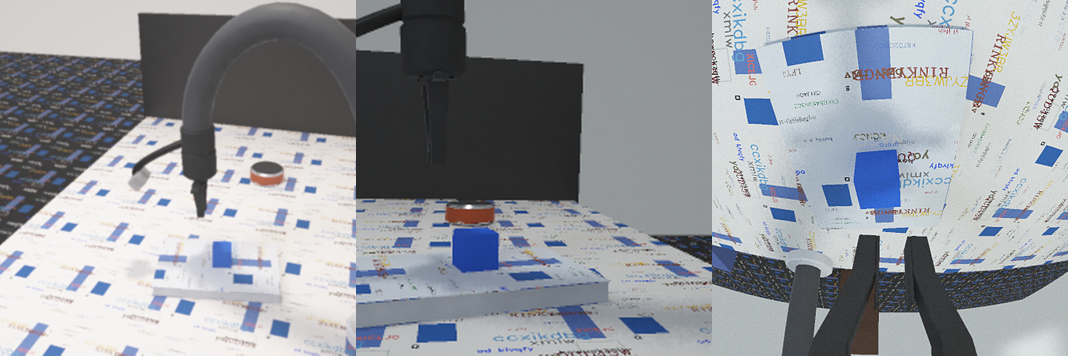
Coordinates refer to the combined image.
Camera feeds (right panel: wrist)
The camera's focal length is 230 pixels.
<question>The book at (871, 112) from the cube at (877, 179), distance, in cm? Roughly is fine.</question>
<answer>5 cm</answer>
<question>is the camera less than 30 cm away from the cube at (877, 179)</question>
<answer>yes</answer>
<question>does the camera sit more than 24 cm from the book at (871, 112)</question>
<answer>no</answer>
<question>Estimate the true distance between the spot at (896, 214) and the spot at (928, 189). (Unit: cm) Roughly is fine.</question>
<answer>5 cm</answer>
<question>From the camera, how far is the spot at (812, 133), in cm? Roughly is fine.</question>
<answer>18 cm</answer>
<question>Which one is more in the foreground, the spot at (928, 189) or the spot at (822, 138)?</question>
<answer>the spot at (822, 138)</answer>
